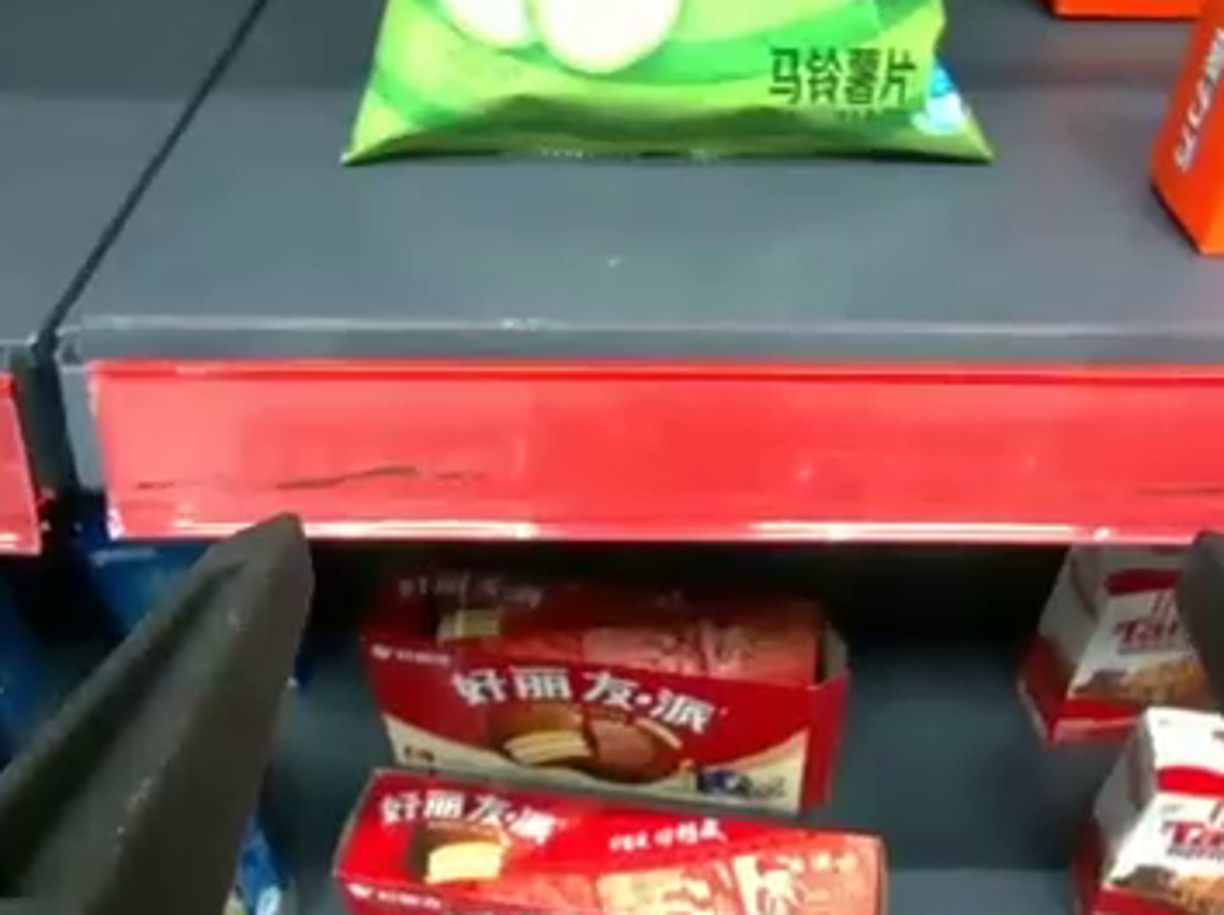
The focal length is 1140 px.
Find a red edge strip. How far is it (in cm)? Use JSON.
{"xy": [924, 448], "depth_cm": 25.4}
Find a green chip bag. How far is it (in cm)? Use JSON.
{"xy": [646, 57], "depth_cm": 27.7}
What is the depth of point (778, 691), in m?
0.606
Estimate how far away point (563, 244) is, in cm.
27.7
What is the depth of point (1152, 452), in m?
0.254
